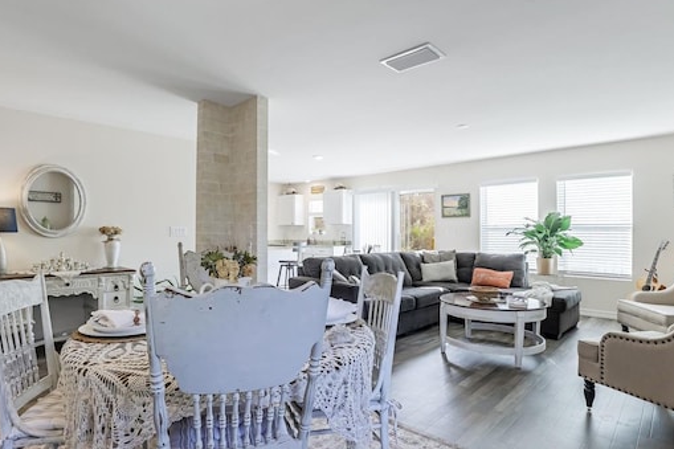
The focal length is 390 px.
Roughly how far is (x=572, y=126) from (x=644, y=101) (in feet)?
2.90

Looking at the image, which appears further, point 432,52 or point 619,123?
point 619,123

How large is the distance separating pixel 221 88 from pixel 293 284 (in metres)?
2.18

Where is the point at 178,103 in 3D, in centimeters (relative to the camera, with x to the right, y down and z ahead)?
(-156, -117, 374)

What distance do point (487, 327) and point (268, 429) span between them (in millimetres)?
4242

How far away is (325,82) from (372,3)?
1135 millimetres

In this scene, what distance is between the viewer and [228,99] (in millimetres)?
3672

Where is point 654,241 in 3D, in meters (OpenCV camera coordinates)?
(4.24, 0.25, 5.48)

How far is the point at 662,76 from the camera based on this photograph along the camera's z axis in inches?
133

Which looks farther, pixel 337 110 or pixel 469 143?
pixel 469 143

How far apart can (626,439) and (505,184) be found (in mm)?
4933

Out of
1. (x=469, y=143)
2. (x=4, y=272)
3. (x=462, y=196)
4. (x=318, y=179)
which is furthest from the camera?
(x=318, y=179)

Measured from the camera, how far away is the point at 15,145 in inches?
148

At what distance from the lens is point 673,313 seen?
3.70m

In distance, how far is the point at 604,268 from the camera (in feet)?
19.3

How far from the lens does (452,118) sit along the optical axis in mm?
4459

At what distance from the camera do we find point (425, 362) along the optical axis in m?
3.61

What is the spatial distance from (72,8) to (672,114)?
5.56m

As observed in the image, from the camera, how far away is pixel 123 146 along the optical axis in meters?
4.50

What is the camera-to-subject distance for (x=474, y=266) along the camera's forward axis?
5931mm

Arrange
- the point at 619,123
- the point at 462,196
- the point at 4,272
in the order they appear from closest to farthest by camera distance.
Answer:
the point at 4,272 → the point at 619,123 → the point at 462,196

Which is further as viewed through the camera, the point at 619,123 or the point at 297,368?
the point at 619,123

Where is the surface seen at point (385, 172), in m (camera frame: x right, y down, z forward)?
(0.98, -1.05, 8.14)
